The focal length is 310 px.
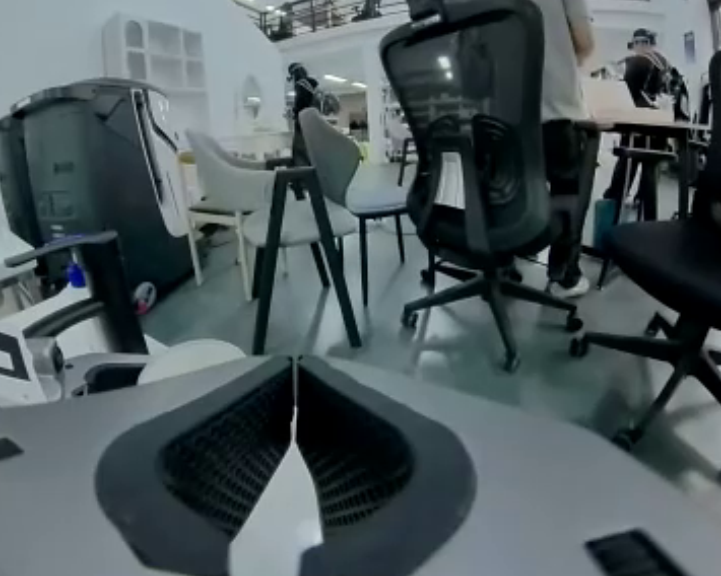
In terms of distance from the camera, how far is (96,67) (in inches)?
58.06

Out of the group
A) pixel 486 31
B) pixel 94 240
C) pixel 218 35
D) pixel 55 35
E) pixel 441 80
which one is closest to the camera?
pixel 94 240

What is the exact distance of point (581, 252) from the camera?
1.243 metres

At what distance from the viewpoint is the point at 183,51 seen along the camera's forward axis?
2048 millimetres

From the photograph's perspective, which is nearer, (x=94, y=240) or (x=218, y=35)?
(x=94, y=240)

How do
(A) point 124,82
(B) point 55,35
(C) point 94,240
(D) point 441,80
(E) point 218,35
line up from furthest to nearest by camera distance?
(E) point 218,35 → (B) point 55,35 → (A) point 124,82 → (D) point 441,80 → (C) point 94,240

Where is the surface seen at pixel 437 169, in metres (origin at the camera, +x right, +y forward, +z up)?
(0.237, 0.864, 0.339)

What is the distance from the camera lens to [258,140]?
126.14 inches

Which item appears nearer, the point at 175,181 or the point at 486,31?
the point at 486,31

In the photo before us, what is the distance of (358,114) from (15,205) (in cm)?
544.6

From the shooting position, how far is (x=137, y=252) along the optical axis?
3.742 ft

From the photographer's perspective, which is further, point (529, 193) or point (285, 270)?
point (285, 270)

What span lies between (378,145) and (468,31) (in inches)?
196.41

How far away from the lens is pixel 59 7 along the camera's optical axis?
3.166ft

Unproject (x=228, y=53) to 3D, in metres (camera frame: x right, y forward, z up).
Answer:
(-1.523, 2.749, 2.798)

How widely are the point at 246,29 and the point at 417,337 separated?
4369 millimetres

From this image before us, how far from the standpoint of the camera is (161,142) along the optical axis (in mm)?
1152

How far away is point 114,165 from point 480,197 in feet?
4.515

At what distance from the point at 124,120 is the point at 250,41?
3.425 m

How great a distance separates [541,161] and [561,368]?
67.1 cm

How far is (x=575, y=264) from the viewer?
123.4 centimetres

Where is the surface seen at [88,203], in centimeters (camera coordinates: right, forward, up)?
(-108.0, 89.6, 28.5)

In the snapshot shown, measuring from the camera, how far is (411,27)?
639mm
